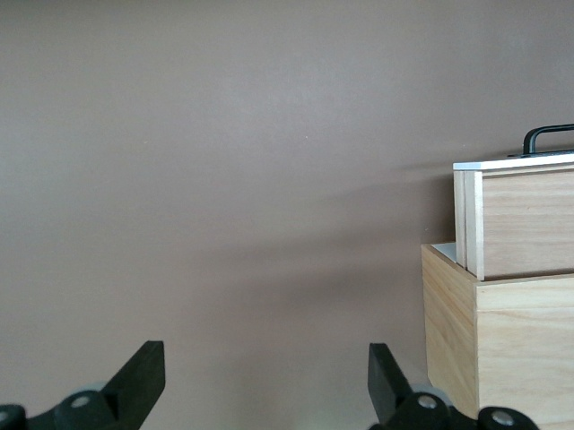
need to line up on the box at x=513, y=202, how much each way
Right 29.9 cm and up 5.9 cm

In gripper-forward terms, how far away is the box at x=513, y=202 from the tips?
28.8 cm

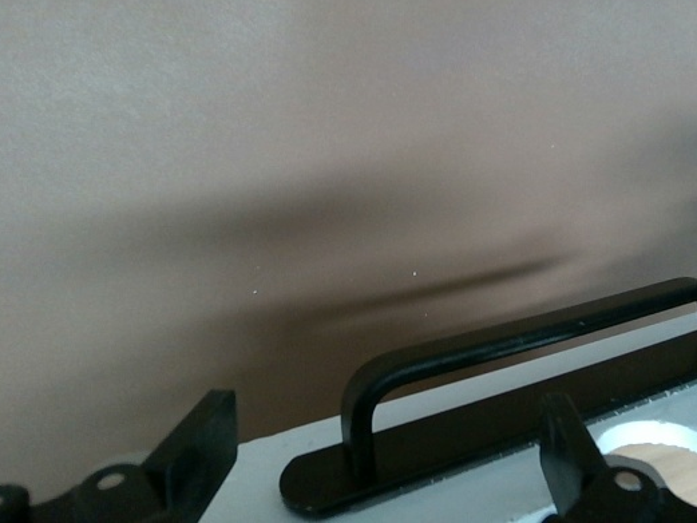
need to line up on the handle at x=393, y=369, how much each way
Right 0.1 cm and up 0.8 cm

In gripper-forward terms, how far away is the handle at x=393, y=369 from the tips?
0.9 cm

